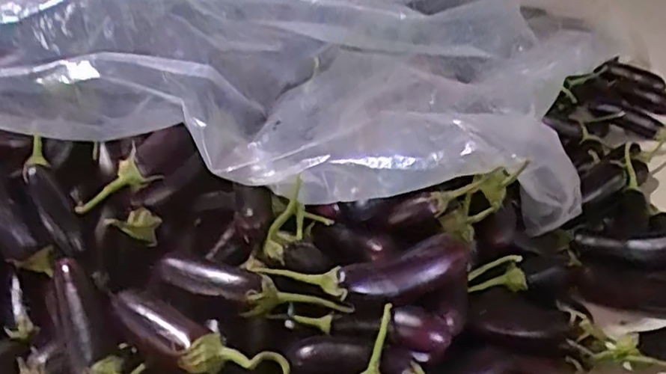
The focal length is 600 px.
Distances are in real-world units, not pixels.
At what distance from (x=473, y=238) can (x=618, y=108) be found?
2.396 ft

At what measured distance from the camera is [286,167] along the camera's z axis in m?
0.826

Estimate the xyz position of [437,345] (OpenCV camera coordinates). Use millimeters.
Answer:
(131, 199, 746)

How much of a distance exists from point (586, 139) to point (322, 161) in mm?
759

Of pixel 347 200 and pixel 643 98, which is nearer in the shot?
pixel 347 200

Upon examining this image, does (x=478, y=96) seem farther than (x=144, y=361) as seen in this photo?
Yes

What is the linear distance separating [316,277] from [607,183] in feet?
2.037

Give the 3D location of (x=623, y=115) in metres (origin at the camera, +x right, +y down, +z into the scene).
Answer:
(0.688, -0.169, 1.412)

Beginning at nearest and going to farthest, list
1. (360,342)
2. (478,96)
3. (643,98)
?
(360,342) < (478,96) < (643,98)

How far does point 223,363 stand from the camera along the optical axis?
698 mm

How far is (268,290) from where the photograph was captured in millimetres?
773

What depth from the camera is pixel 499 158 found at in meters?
0.864

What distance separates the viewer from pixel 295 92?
1.009 metres

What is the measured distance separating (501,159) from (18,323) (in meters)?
0.722

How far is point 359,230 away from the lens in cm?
91.9

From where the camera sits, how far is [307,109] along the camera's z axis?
96.0 cm

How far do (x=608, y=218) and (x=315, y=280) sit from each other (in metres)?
0.634

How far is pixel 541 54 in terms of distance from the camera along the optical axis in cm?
133.6

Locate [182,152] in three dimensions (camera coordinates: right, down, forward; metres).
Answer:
(-0.234, -0.053, 0.929)

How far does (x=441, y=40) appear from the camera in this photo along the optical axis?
1.220 m

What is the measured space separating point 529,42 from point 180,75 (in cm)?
79.3

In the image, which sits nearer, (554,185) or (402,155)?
(402,155)

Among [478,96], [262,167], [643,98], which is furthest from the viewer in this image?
[643,98]
